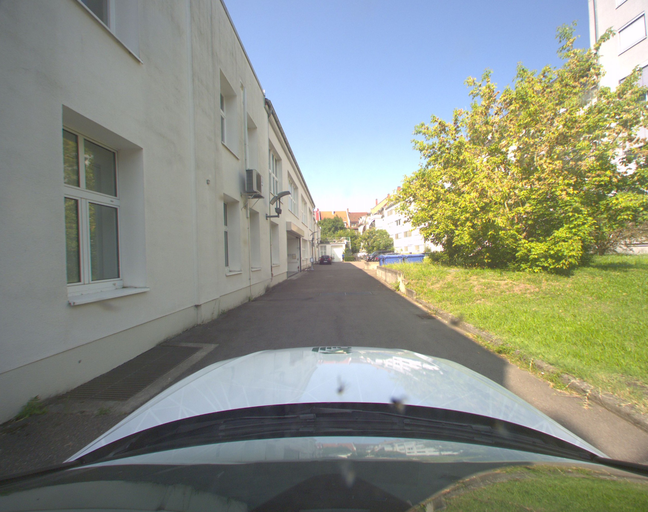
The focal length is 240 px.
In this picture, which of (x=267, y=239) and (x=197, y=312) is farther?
(x=267, y=239)

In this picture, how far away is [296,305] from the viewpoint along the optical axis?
7714 millimetres

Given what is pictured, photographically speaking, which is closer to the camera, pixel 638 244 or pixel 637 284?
pixel 637 284

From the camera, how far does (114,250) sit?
4045 mm

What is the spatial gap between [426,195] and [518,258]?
452 cm

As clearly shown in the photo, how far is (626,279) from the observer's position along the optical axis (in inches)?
250

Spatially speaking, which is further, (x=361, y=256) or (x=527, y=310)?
(x=361, y=256)

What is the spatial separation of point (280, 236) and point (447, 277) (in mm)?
9192

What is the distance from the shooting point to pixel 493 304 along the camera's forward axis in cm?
591

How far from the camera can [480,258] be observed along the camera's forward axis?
10.2 m

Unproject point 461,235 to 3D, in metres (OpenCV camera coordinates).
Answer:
(5.05, -0.73, 9.20)

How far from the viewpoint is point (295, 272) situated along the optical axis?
22104mm

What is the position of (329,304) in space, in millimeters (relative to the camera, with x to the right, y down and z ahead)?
(14, 1556, 7637)

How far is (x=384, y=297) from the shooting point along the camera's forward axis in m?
8.85

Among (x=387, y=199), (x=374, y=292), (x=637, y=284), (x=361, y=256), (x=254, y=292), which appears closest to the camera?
(x=637, y=284)

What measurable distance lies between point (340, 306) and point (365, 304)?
855 mm

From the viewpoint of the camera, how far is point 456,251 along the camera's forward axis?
1176 centimetres

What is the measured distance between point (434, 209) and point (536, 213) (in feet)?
11.8

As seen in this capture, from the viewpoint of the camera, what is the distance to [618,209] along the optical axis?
23.1ft

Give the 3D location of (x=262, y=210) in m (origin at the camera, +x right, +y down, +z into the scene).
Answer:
(-2.86, -1.90, 10.53)

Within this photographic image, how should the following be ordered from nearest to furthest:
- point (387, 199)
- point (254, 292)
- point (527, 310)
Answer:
1. point (527, 310)
2. point (254, 292)
3. point (387, 199)

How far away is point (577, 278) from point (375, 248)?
50.7 meters

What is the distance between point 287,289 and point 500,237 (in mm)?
8689
